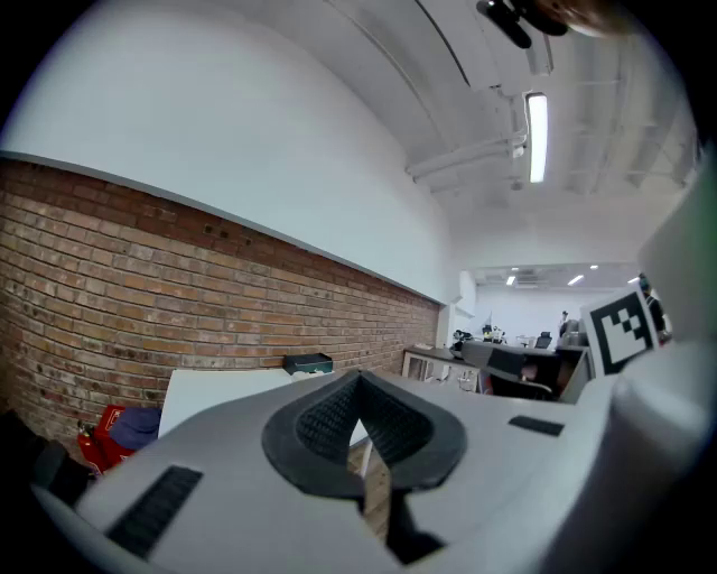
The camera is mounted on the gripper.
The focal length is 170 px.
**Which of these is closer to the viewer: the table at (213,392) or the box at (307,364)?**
the table

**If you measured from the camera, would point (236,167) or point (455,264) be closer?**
point (236,167)

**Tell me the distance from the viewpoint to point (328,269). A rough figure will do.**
1.1 meters

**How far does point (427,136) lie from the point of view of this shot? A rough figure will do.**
1.5 meters

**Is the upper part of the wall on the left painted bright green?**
No, it is white.

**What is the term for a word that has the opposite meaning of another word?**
An antonym.

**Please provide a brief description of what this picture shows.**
The picture is a fisheye view past a gripper with dark fingertips, showing a large room with a brick lower wall, a white upper wall, a white ceiling with lights, and desks in the background.

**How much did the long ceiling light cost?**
The photo does not show what the light cost.

